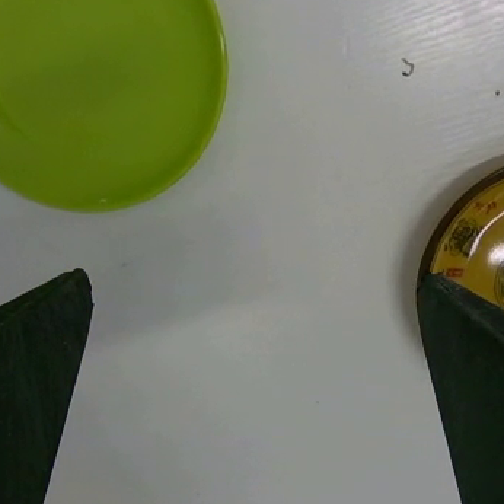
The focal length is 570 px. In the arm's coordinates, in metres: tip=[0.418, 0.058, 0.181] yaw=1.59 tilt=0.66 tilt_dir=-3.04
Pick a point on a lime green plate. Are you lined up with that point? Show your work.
Lime green plate: at (76, 50)
Spot straight below the gripper: (285, 184)
Offset right in the image ~ -0.106 m
Offset up in the image ~ 0.072 m
Image right, in the arm's axes = (cos(yaw), sin(yaw)) = (cos(1.59), sin(1.59)) = (-0.019, 1.000)
Image up, in the arm's axes = (-sin(yaw), cos(yaw)) = (-1.000, -0.019)
Move = offset right * image right + offset up * image up = -0.106 * (-0.019, 1.000) + 0.072 * (-1.000, -0.019) = (-0.070, -0.107) m
New position = tip + move = (0.418, 0.058) + (-0.070, -0.107) = (0.348, -0.049) m
Distance to move = sqrt((-0.070)**2 + (-0.107)**2) = 0.128 m
Lined up (within 0.02 m)? 0.128 >= 0.02, so no
